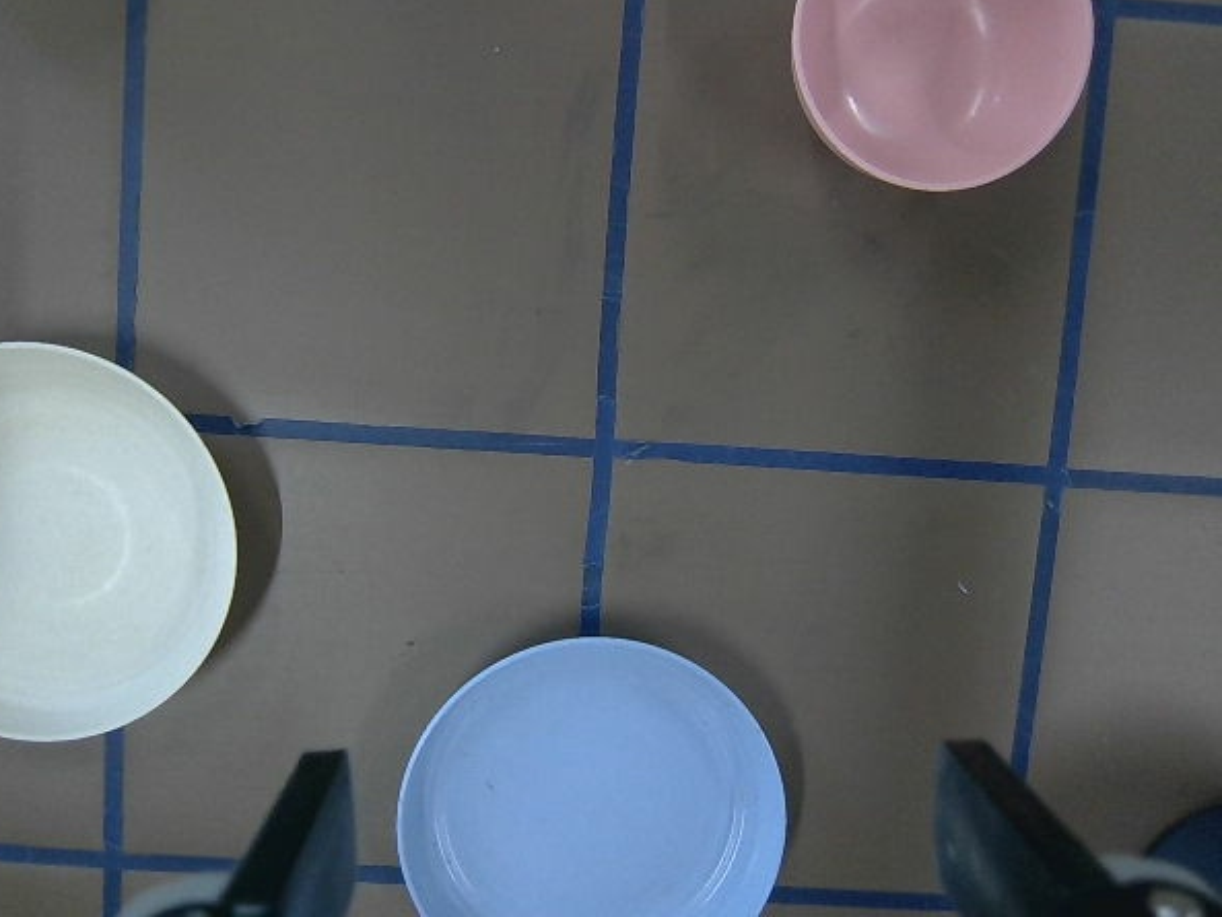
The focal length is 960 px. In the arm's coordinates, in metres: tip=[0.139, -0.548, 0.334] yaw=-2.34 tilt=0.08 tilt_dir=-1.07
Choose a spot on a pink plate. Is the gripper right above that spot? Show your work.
Pink plate: pixel (940, 40)
Where the gripper would land: (577, 509)
Gap right in the picture ≈ 0.184 m
Gap up in the picture ≈ 0.231 m
Picture right, in the arm's axes = (cos(yaw), sin(yaw)) = (cos(-2.34), sin(-2.34)) = (-0.696, -0.718)
Picture up, in the arm's axes = (-sin(yaw), cos(yaw)) = (0.718, -0.696)
Move = gap right × picture right + gap up × picture up = 0.184 × (-0.696, -0.718) + 0.231 × (0.718, -0.696) = (0.038, -0.293) m
New position = tip + move = (0.139, -0.548) + (0.038, -0.293) = (0.177, -0.841) m
Distance to move = √(0.038² + (-0.293)²) = 0.295 m
Lined up (within 0.02 m)? 0.295 ≥ 0.02, so no
